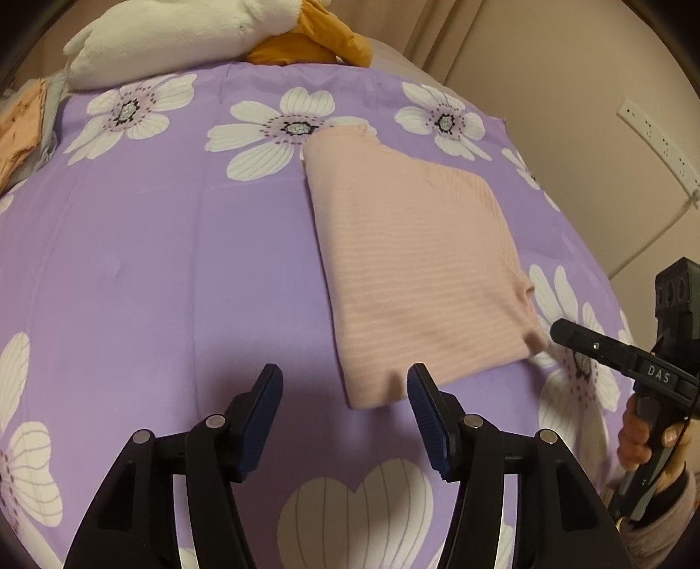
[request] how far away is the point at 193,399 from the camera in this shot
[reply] 12.0 cm.
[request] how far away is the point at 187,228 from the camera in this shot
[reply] 17.7 cm.
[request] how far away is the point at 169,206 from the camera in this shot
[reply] 18.4 cm.
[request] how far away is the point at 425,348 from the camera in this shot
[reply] 15.1 cm.
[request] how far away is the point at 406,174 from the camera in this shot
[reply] 22.3 cm.
